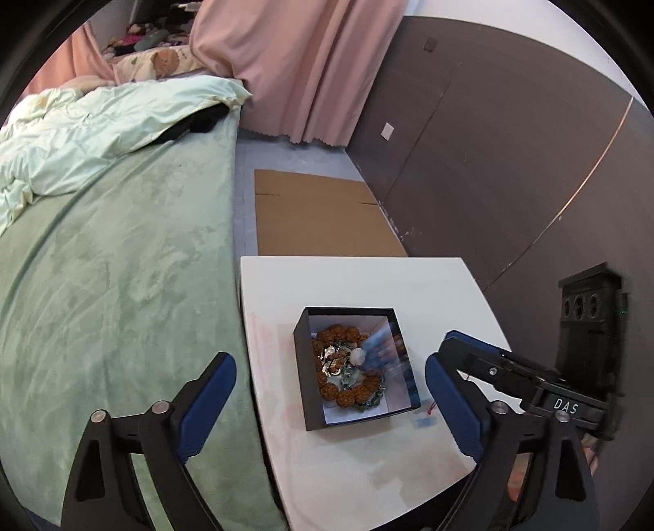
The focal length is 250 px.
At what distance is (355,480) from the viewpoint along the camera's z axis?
0.205m

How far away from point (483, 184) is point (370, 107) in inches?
41.78

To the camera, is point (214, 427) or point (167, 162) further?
point (167, 162)

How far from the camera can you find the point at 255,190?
115.0 cm

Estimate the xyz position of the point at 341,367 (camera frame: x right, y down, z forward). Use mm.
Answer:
(14, 91, 265)

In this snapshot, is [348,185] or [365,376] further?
[348,185]

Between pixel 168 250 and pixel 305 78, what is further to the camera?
pixel 305 78

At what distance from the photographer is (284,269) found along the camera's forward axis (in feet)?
1.125

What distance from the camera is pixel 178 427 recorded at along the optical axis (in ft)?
0.198

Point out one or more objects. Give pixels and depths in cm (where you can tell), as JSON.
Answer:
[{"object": "black box", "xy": [305, 370], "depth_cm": 23.8}, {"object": "brown bead bracelet", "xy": [348, 398]}, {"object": "green bed", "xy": [115, 266], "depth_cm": 25.3}, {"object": "white table", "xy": [360, 282], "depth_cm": 37.3}]

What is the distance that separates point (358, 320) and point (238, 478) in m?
0.218

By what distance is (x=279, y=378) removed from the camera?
0.831 ft

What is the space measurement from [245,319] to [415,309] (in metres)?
0.250

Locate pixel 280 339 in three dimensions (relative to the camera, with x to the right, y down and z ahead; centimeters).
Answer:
(-5.6, 6.4, 28.1)

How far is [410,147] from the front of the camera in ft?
3.603

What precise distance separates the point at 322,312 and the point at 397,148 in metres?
1.261

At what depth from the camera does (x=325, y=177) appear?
4.626 ft

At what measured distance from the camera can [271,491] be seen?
7.13 inches
